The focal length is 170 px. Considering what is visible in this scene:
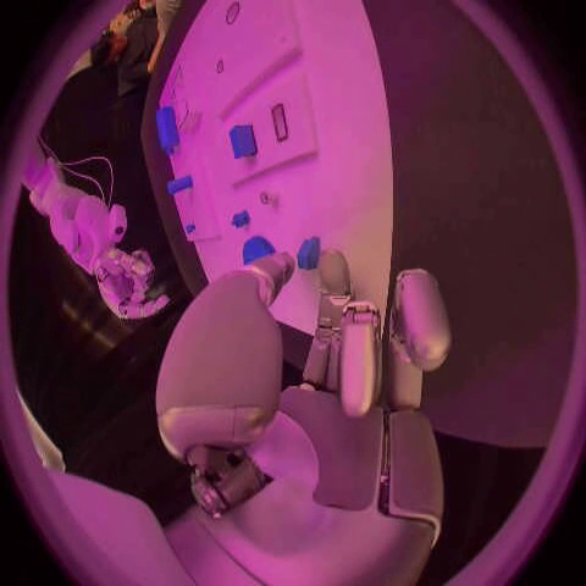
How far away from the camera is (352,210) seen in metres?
0.116

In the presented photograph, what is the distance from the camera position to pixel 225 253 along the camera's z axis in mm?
259

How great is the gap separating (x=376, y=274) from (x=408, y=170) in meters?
0.069

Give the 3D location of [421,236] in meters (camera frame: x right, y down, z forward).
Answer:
(0.089, -0.032, 0.094)

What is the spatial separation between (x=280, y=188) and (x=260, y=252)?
6.0cm

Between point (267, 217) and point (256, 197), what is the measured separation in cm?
2.2

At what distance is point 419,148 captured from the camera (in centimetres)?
7.0

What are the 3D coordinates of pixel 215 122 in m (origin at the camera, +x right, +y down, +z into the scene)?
(-0.094, -0.161, 0.142)

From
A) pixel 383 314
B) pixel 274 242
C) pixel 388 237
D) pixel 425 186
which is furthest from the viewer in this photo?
pixel 274 242

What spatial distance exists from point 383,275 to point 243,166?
0.158 m

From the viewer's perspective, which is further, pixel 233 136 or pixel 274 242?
pixel 274 242

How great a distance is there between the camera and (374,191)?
10.0cm

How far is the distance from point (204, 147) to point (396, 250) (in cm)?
24.6

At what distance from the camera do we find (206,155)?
17.4 centimetres

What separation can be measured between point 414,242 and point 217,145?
0.714ft

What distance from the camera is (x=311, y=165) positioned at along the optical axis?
116 millimetres

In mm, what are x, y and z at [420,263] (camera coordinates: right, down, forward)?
(94, -18, 102)

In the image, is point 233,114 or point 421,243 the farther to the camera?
point 233,114

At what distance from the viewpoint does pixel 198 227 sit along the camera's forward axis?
0.258m

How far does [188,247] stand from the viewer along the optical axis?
1.231ft

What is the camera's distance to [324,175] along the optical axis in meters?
0.115

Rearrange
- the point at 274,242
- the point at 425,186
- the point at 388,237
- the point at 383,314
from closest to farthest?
the point at 425,186, the point at 388,237, the point at 383,314, the point at 274,242

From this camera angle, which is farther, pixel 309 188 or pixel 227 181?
pixel 227 181
